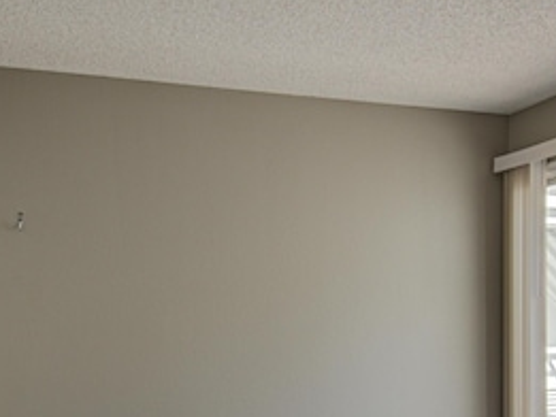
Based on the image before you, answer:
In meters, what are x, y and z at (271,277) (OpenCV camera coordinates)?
(-0.03, 0.41, 3.86)

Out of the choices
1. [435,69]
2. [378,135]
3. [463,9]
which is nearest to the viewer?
[463,9]

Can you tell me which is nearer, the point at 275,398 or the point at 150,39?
the point at 150,39

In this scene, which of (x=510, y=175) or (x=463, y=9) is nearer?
(x=463, y=9)

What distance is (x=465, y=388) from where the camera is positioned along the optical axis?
4089mm

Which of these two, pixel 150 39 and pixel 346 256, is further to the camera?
pixel 346 256

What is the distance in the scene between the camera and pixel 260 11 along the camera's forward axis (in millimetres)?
2847

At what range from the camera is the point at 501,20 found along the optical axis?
9.39 feet

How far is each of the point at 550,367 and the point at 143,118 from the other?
9.21 feet

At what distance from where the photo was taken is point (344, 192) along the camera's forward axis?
4.03 m

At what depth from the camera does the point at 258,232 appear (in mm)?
3874

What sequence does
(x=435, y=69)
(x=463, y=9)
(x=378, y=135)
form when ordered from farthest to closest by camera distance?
(x=378, y=135) → (x=435, y=69) → (x=463, y=9)

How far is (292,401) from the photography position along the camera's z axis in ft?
12.5

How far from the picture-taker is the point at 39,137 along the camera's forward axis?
143 inches

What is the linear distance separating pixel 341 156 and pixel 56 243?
5.58ft

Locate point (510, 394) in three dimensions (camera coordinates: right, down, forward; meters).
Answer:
(1.46, 1.17, 4.01)

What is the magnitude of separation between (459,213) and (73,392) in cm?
251

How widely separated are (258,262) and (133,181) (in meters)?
0.83

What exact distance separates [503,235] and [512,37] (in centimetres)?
154

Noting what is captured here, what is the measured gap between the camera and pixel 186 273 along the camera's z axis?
3.75 meters

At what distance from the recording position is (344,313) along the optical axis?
12.9ft

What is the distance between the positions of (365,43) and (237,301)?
159 cm

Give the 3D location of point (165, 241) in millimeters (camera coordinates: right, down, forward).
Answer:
(-621, 194, 3740)
